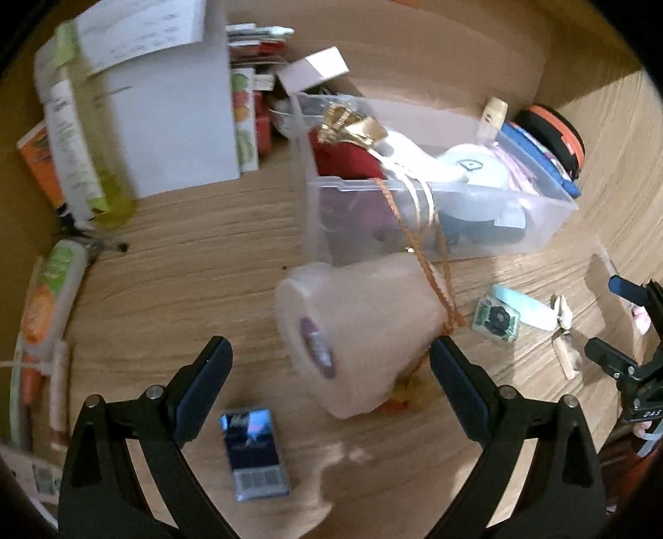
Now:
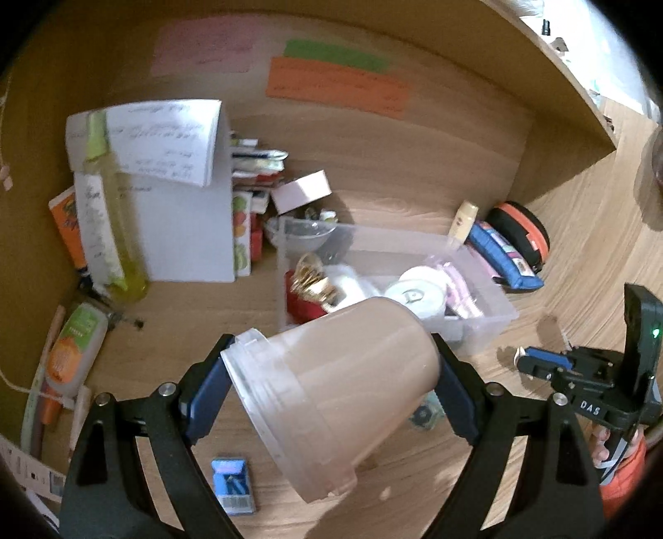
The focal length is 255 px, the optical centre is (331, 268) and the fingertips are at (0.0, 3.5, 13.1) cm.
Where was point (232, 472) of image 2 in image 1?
[250, 431]
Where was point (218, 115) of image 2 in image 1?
out of view
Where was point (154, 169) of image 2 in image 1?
[131, 49]
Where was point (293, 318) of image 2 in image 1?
[327, 171]
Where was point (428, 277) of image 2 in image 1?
[480, 151]
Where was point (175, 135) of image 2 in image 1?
[155, 4]
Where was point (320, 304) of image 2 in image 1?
[364, 148]
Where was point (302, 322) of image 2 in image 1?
[344, 175]
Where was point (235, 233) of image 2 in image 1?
[236, 117]
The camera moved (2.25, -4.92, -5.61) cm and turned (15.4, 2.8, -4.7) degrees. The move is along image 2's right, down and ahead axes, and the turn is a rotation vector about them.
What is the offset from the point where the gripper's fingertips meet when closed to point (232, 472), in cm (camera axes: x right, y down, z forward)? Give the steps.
Same point in image 1: (250, 431)
Lens distortion: too large to triangulate
Depth ≈ 13.1 cm
Right of the camera ≈ -7.2 cm
Down from the camera ≈ 14.8 cm
From the fingertips = (right, down, depth) - fingertips = (-7.2, 14.8, 13.1) - (0.0, 3.5, 13.1) = (-7.2, 11.3, 0.0) cm
Between the fingers? no
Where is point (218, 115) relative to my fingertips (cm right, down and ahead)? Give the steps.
Same point in image 1: out of view, so can't triangulate
Depth ≈ 14.9 cm
Right of the camera ≈ -8.3 cm
Down from the camera ≈ -11.2 cm
From the fingertips = (right, down, depth) - fingertips = (-8.3, -11.2, 14.9) - (0.0, 3.5, 13.1) = (-8.3, -14.7, 1.8) cm
Between the fingers? no
